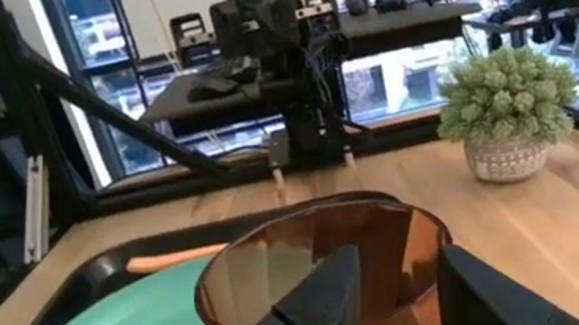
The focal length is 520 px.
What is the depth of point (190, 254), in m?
0.537
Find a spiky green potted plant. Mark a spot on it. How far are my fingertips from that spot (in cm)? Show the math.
Where the fingertips would meet: at (405, 265), depth ≈ 10.9 cm
Spiky green potted plant: at (508, 95), depth ≈ 54.0 cm
Forward = object depth − fingertip depth = 54.0 − 10.9 = 43.1 cm
Right of the fingertips ≈ 15.1 cm
Down from the fingertips ≈ -10.5 cm
Total distance = √(forward² + right² + down²) = √(43.1² + 15.1² + (-10.5)²) = 46.9 cm
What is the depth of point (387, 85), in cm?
313.7
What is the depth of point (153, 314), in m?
0.439
